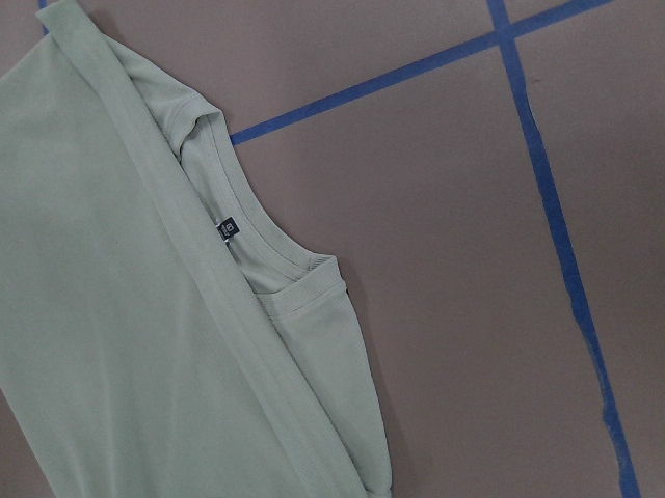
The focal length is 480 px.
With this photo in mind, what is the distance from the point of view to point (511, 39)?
32.3 cm

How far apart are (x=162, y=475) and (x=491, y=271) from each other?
1.046 feet

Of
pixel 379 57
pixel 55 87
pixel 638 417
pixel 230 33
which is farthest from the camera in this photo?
pixel 55 87

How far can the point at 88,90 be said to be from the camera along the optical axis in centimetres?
44.8

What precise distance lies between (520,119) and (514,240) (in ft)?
0.264

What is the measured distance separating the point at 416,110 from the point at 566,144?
0.102 metres

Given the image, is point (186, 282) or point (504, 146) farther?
point (186, 282)

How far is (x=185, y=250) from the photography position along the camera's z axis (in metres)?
0.403

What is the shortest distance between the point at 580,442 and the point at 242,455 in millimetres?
244

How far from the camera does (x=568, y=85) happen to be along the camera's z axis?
31.0cm

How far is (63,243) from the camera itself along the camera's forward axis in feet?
1.477

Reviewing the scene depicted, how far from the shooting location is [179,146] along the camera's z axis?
0.407 meters

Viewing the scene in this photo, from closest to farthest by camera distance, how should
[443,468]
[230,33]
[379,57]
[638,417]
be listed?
1. [638,417]
2. [443,468]
3. [379,57]
4. [230,33]

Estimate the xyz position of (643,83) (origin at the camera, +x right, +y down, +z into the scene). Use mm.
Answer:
(191, -102, 296)

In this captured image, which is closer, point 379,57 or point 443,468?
point 443,468

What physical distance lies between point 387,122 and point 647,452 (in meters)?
0.270

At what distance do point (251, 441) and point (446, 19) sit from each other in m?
0.348

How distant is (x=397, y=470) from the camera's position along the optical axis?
13.32 inches

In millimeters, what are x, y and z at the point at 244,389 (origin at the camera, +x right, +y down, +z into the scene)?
(-71, 113, 381)

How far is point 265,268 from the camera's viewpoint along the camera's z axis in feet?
1.235

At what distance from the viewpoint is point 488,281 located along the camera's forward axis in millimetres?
323

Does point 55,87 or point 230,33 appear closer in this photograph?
point 230,33

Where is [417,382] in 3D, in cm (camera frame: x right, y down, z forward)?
(5.8, 9.4, 33.6)
